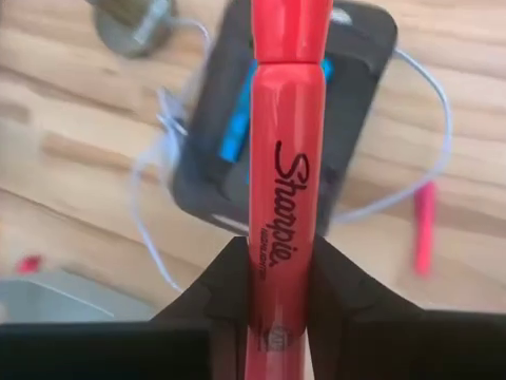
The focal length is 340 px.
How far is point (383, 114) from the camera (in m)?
0.324
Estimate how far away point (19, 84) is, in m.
0.452
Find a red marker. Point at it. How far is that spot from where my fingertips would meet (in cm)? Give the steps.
Where the fingertips would meet: pixel (270, 250), depth ≈ 10.9 cm
Red marker: pixel (288, 158), depth ≈ 8.0 cm
Ahead = object depth - fingertip depth = 8.0 - 10.9 = -2.9 cm
Right of the fingertips ≈ 0.1 cm
Down from the fingertips ≈ -2.6 cm
Distance = sqrt(ahead^2 + right^2 + down^2) = sqrt((-2.9)^2 + 0.1^2 + (-2.6)^2) = 3.9 cm
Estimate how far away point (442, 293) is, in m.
0.311
